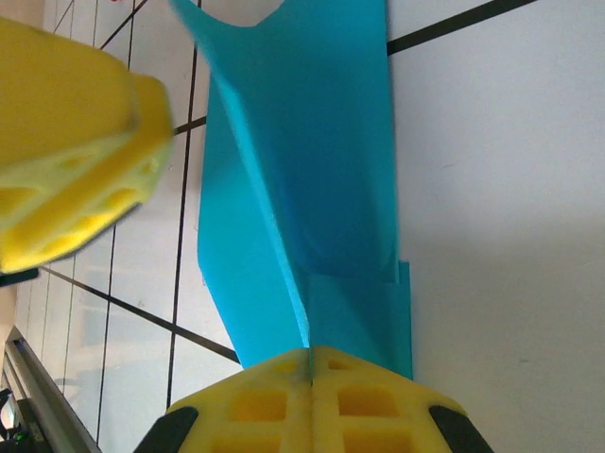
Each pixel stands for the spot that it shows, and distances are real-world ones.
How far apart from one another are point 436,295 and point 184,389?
132mm

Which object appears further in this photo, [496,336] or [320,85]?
[320,85]

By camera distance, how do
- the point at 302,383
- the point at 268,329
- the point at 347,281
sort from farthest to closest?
1. the point at 268,329
2. the point at 347,281
3. the point at 302,383

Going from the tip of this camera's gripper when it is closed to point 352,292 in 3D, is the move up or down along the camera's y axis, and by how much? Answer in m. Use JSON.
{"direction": "up", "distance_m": 0.019}

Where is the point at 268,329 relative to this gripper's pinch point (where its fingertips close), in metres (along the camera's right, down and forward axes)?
(-0.013, -0.001, 0.033)

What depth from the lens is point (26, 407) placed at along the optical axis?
416 mm

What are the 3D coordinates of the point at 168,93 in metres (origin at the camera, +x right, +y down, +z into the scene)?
(-0.074, -0.076, 0.206)

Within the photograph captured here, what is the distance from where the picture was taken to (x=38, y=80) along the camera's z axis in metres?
0.06

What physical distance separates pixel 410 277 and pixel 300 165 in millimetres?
46

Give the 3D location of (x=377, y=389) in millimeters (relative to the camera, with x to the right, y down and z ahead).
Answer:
(14, 30, 70)

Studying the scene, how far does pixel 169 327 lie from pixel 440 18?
170 millimetres

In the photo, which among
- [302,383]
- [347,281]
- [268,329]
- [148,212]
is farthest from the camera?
[148,212]

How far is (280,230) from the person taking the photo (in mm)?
115

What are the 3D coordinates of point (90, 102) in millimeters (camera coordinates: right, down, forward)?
(-38, -23, 66)

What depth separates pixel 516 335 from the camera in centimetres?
7.5

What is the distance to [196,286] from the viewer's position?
0.17 meters

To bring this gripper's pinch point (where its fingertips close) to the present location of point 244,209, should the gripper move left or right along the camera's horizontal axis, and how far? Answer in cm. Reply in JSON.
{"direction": "left", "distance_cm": 2.4}

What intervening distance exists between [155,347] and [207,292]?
0.06 meters

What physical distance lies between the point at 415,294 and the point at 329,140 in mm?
49

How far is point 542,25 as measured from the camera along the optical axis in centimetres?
7.6

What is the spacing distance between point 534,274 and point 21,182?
0.318 feet

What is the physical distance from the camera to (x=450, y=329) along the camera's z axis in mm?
85

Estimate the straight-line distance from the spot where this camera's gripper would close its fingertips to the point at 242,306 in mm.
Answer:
51

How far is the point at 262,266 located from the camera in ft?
0.43

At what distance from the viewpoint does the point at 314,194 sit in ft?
0.36

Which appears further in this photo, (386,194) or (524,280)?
(386,194)
